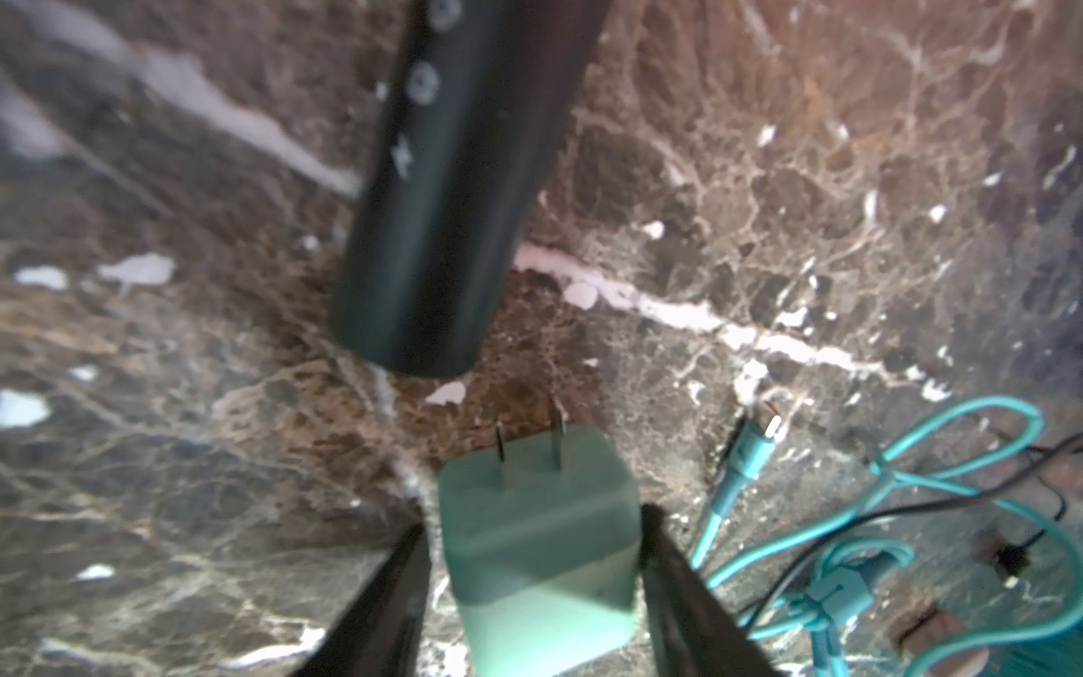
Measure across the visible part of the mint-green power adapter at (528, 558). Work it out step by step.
True size ≈ 3.9 cm
Endpoints: (450, 579), (641, 529)
Apparent size = sqrt((641 - 450)^2 + (579 - 529)^2) = 197 px
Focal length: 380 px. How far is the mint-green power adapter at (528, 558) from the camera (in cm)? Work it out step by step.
Distance from the camera = focal length * true size / apparent size = 380 * 3.9 / 197 = 7.5 cm
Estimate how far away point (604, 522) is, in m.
0.075
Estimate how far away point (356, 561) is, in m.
0.095
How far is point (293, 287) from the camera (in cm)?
6.7
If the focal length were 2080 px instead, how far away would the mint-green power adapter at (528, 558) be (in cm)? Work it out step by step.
Distance from the camera = focal length * true size / apparent size = 2080 * 3.9 / 197 = 41.2 cm
